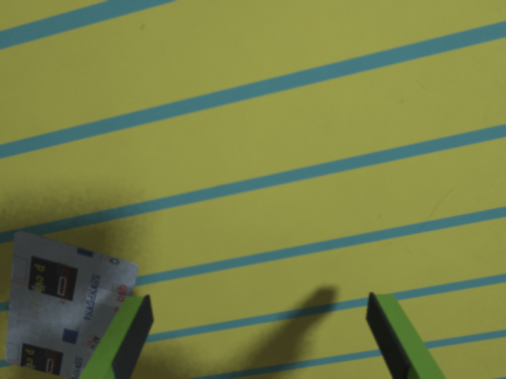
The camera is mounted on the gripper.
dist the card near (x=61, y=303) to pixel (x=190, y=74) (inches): 4.9
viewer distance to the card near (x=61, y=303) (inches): 5.8
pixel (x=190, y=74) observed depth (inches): 4.2
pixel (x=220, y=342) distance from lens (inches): 6.2
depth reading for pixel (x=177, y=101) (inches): 4.4
